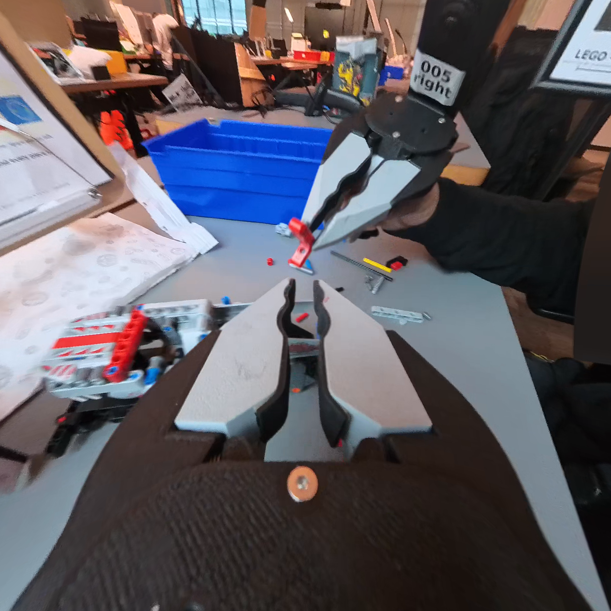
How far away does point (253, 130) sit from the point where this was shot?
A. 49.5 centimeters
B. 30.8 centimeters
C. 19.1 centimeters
A. 49.5 centimeters
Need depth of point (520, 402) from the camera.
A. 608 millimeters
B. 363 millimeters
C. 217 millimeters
C. 217 millimeters
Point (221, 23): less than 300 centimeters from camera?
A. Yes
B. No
B. No
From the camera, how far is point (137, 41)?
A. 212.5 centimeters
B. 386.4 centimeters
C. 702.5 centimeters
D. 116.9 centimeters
B. 386.4 centimeters
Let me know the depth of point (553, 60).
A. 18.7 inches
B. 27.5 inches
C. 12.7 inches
A. 18.7 inches
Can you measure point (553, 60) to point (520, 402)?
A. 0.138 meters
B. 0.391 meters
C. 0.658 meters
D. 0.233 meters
C. 0.658 meters
